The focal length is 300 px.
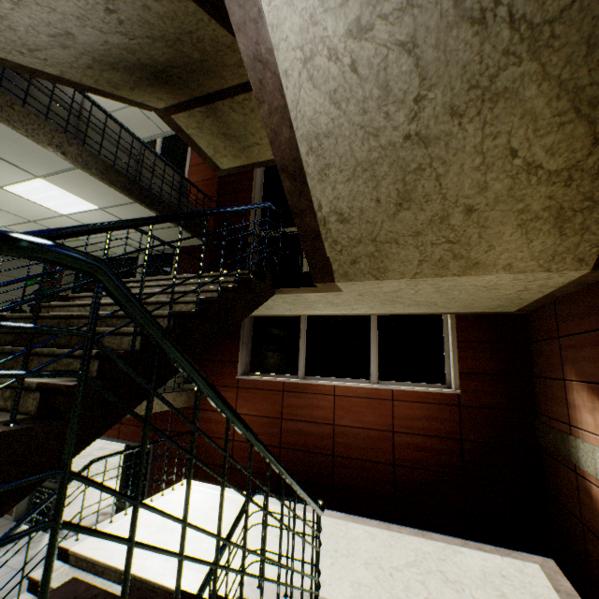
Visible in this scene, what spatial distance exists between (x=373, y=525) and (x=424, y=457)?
4.26ft

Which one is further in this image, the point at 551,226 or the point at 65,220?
the point at 65,220

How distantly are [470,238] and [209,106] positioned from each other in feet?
16.6

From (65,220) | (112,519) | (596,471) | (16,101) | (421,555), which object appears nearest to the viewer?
(596,471)

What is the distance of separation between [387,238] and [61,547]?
17.9ft

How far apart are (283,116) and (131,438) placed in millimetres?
7311

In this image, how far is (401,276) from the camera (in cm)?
306

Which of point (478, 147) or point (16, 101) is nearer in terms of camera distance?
point (478, 147)

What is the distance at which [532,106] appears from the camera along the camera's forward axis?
1876 mm

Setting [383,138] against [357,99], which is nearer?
[357,99]

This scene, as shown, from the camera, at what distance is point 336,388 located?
5.40 meters

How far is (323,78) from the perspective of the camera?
201 cm

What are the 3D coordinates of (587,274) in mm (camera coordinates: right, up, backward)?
(2577, 222, -2682)

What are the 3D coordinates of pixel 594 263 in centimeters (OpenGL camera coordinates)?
(248, 30, -251)

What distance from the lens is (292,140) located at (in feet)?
7.69

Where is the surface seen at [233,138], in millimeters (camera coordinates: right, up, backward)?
(-1347, 3276, -6113)

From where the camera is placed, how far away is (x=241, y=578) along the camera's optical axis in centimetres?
165

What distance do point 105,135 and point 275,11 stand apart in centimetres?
441

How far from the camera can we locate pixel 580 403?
3199 mm

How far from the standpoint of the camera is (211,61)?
3.98 metres

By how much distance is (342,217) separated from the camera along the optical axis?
273 cm

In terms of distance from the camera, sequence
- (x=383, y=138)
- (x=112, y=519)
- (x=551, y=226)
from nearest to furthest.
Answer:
1. (x=383, y=138)
2. (x=551, y=226)
3. (x=112, y=519)

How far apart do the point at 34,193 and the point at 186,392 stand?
4405mm
